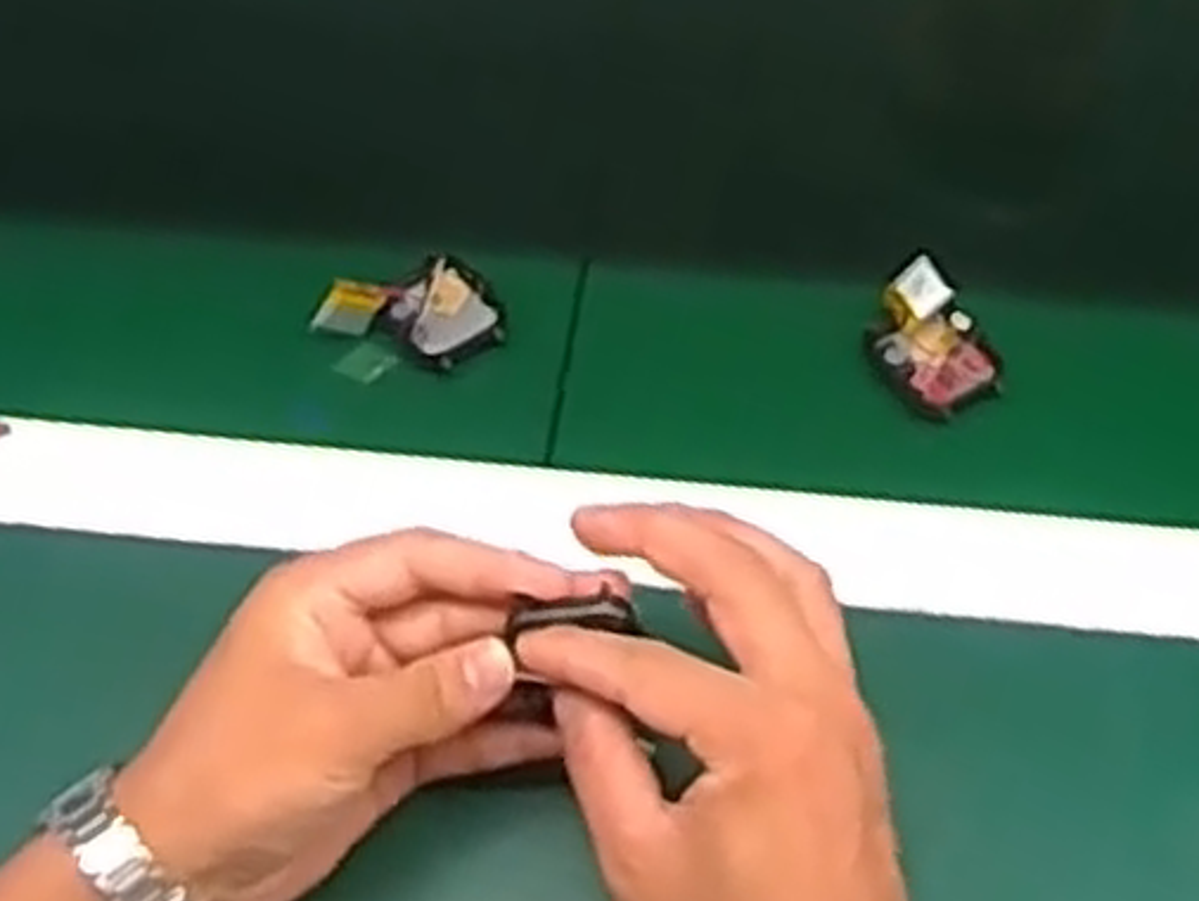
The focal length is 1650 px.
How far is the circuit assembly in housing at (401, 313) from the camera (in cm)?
60.3
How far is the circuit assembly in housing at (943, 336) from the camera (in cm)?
58.5
